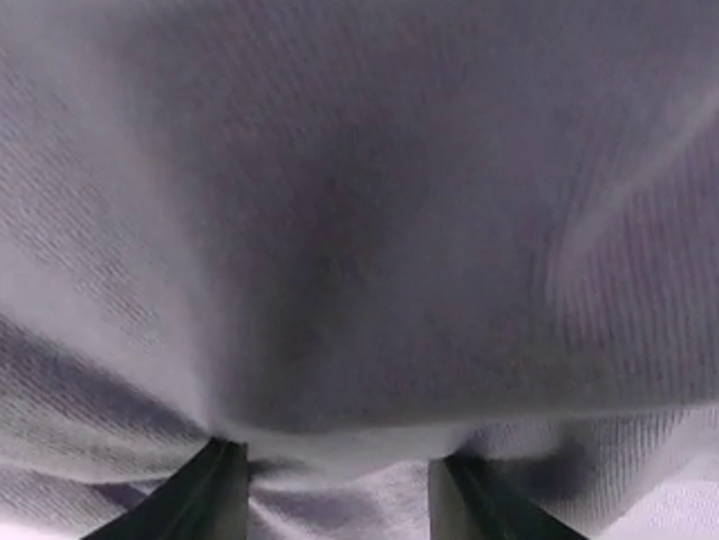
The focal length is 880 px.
| depth to the spot at (x=10, y=377) | 113 mm |
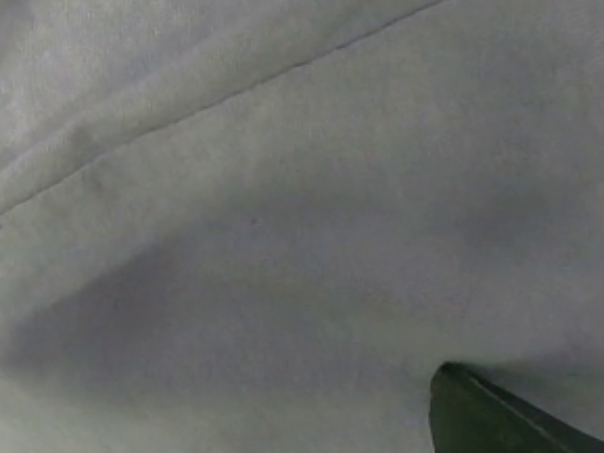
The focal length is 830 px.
| depth to the spot at (x=556, y=176) | 132 mm |
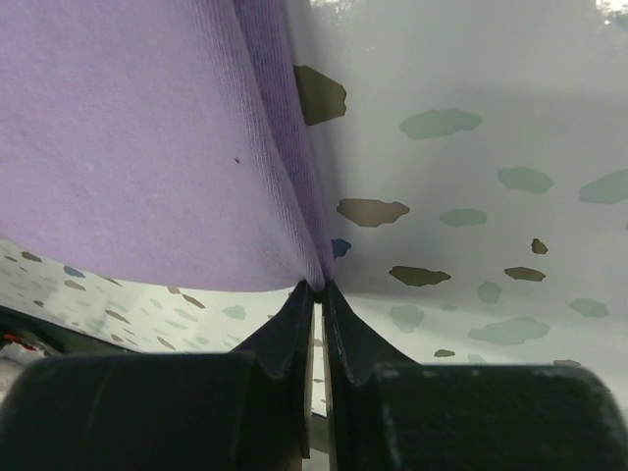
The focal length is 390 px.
| depth to the spot at (x=371, y=247) | 124 mm |
